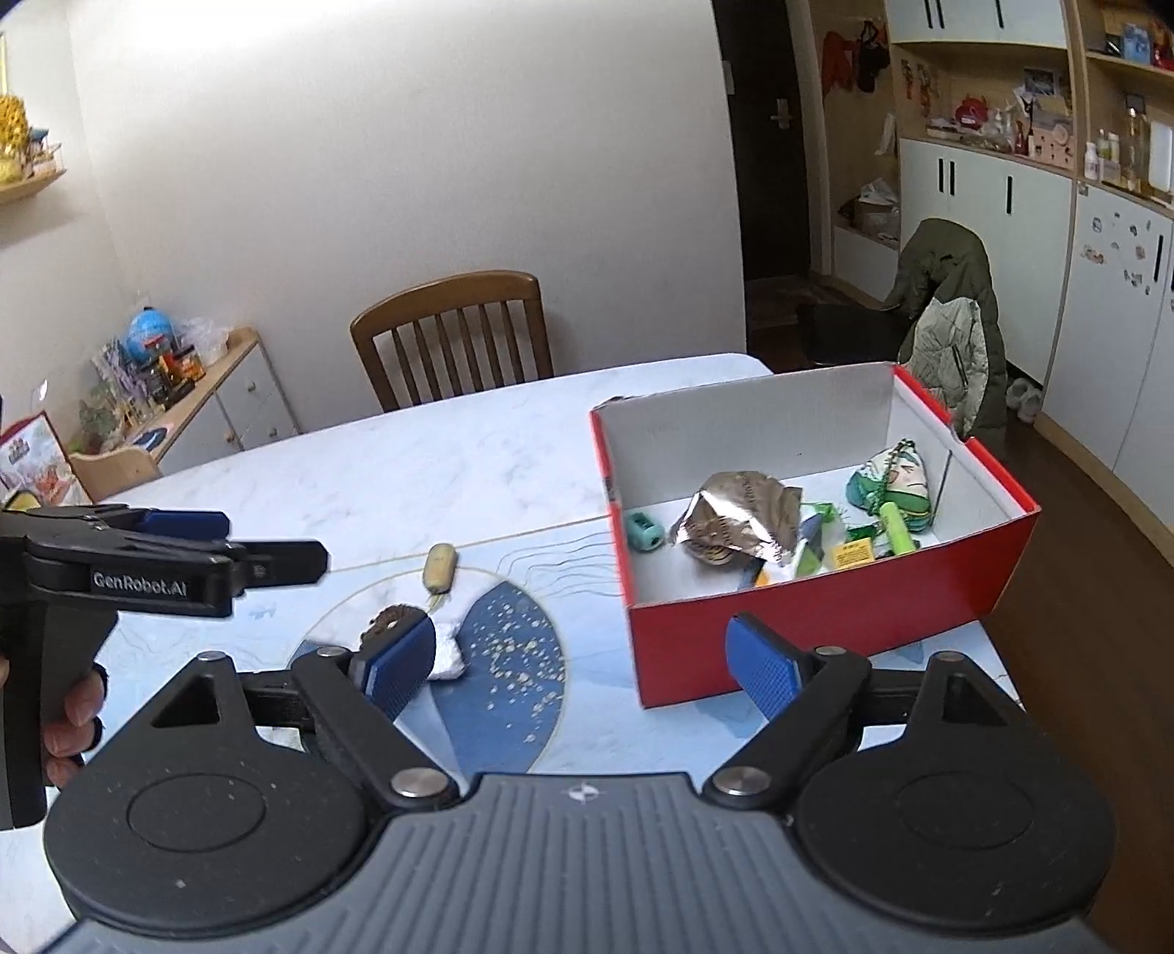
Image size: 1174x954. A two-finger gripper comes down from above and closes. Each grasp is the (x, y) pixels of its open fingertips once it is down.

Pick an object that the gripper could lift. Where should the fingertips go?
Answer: [[419, 575], [466, 571]]

